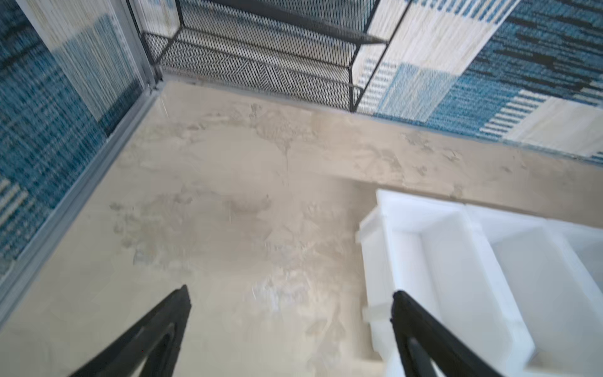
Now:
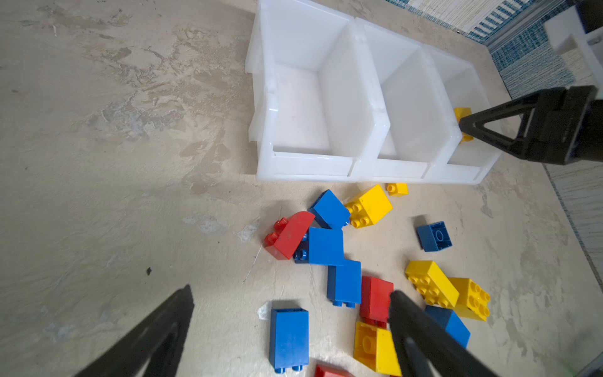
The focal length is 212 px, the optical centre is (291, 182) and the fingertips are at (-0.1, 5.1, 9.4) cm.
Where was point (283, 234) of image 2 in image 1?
out of view
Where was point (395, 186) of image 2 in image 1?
out of view
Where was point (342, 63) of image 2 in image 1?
[456, 247]
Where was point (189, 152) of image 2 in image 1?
[312, 331]
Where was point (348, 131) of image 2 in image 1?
[472, 326]
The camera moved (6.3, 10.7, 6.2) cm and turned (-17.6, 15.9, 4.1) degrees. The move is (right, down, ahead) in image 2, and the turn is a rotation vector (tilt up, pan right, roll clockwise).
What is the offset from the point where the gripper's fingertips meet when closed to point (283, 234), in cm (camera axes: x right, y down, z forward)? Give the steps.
Same point in image 1: out of view, so can't triangulate
Depth by eye ≈ 19.3 cm
Right of the camera ≈ -0.8 cm
Down from the camera ≈ 4.4 cm
From the fingertips = (right, down, depth) - fingertips = (-0.8, 4.4, 19.3) - (-0.1, 5.1, 9.4) = (-0.7, -0.7, 9.9) cm
Between the fingers? no
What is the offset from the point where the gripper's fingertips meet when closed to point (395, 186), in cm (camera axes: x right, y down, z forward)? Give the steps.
Same point in image 1: out of view, so can't triangulate
Depth by eye ≈ 28.9 cm
Right of the camera = (x - centre x) * depth / focal length = (395 - 291) * 28.9 / 212 = 14.2 cm
Down from the camera = (y - centre y) * depth / focal length = (186 - 182) * 28.9 / 212 = 0.5 cm
From the fingertips = (right, down, depth) - fingertips = (14.2, 0.5, 28.9) - (-0.1, 5.1, 9.4) = (14.3, -4.6, 19.5) cm
Between the fingers? no
